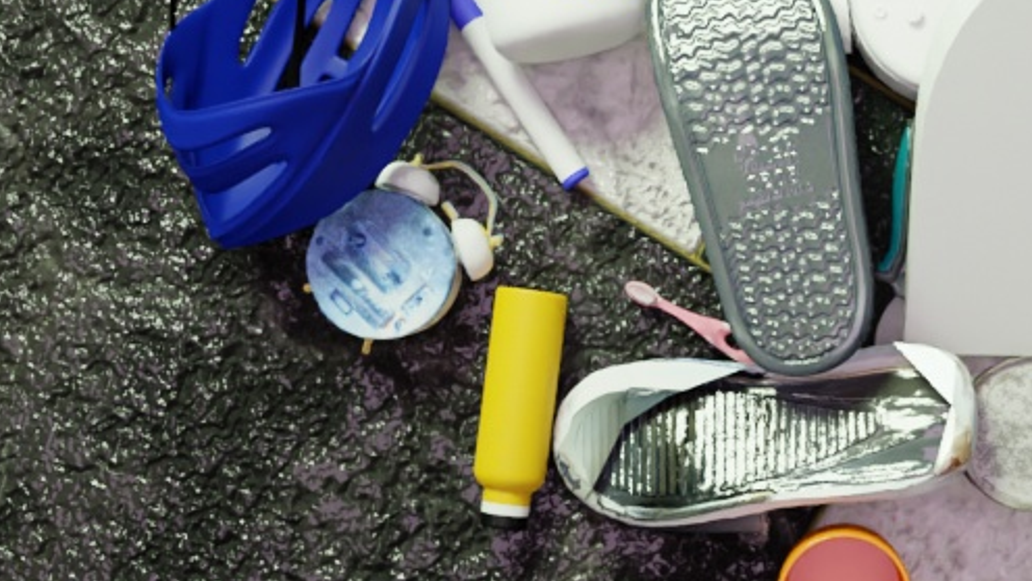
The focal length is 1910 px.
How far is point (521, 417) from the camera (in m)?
1.130
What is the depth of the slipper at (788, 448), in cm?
112.9
